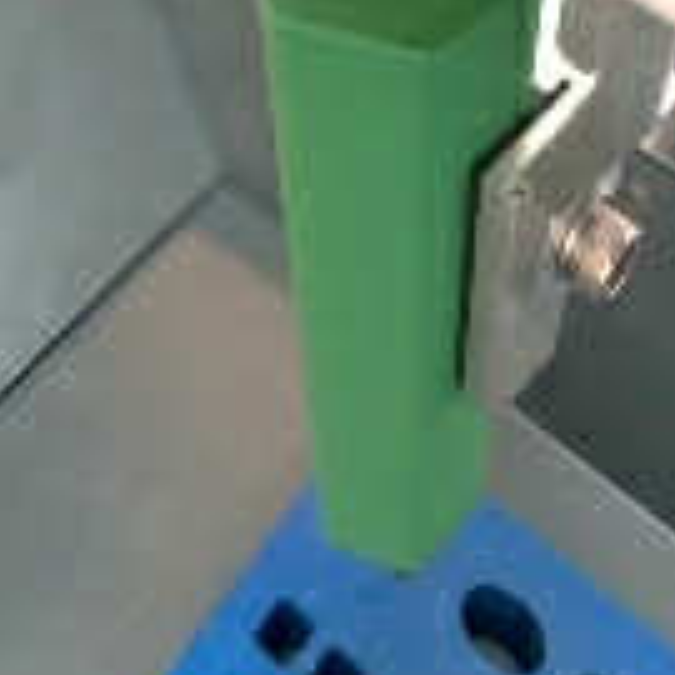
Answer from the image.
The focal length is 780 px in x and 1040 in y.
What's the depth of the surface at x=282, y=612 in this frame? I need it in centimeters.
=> 39.5 cm
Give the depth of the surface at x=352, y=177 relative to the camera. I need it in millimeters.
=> 108 mm
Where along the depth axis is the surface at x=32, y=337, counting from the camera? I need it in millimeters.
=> 532 mm
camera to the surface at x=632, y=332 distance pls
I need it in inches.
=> 16.9 in
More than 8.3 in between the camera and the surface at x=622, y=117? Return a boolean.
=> False
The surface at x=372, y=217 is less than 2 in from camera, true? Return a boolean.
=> False
